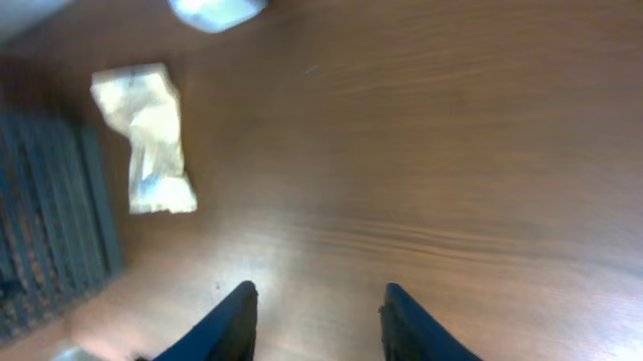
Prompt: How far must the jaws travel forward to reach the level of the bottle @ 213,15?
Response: 36.1 centimetres.

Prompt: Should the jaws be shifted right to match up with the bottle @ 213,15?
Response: No.

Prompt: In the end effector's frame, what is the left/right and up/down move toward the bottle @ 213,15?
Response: Left by 12.8 centimetres, up by 8.9 centimetres.

